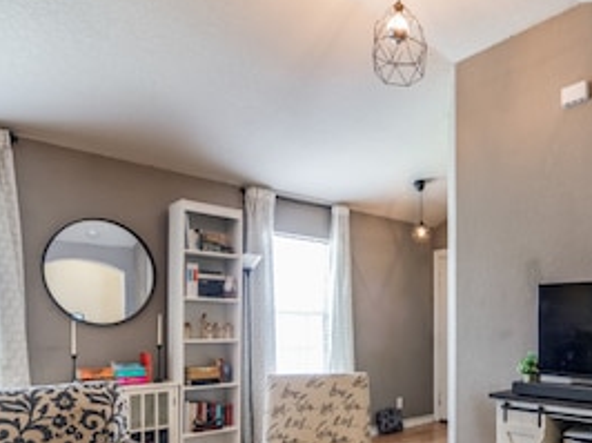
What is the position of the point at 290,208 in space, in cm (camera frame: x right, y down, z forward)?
(4, -8, 543)

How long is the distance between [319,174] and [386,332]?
6.25ft

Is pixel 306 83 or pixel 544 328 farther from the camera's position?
pixel 306 83

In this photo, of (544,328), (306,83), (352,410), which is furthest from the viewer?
(306,83)

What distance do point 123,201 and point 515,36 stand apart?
10.1 feet

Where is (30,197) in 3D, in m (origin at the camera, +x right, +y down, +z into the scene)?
(-1.63, -0.07, 4.27)

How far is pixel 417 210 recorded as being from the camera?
5.87 meters

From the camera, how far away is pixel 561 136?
2875 mm

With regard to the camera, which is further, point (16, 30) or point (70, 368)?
point (70, 368)

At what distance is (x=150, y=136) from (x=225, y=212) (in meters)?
0.76

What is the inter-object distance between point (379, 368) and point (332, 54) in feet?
10.8

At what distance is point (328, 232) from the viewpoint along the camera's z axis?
18.3ft

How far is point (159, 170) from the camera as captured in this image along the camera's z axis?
15.7 feet

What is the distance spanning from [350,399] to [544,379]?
47.3 inches

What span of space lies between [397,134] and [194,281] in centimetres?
202

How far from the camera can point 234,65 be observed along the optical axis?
3.68m

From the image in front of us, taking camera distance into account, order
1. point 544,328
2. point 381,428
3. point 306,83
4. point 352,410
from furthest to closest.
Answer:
point 381,428, point 306,83, point 352,410, point 544,328

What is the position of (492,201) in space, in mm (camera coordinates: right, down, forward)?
(1288, -136, 3251)

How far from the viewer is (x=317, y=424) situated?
121 inches

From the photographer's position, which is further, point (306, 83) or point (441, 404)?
point (441, 404)

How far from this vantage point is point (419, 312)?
591 cm

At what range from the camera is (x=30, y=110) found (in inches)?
159

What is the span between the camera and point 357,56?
3.60 meters
